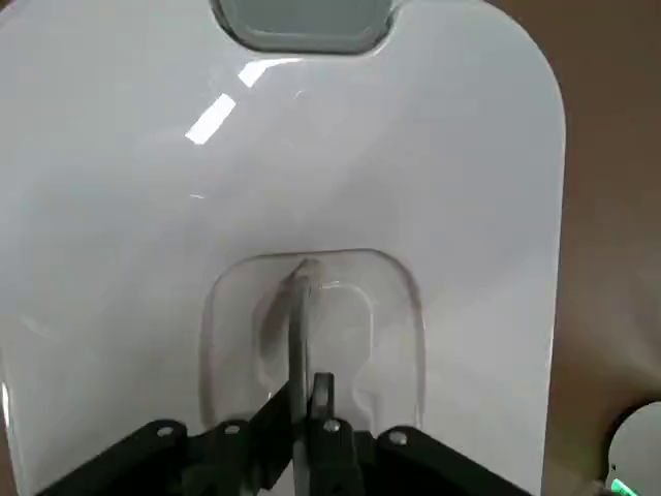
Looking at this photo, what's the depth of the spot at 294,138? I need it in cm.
16.5 centimetres
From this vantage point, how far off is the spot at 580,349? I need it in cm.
44.4 centimetres
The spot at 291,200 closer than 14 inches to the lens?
yes
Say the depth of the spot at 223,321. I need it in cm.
16.9 centimetres
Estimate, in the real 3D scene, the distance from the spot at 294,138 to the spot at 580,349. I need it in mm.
435 millimetres
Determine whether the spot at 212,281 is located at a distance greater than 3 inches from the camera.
yes
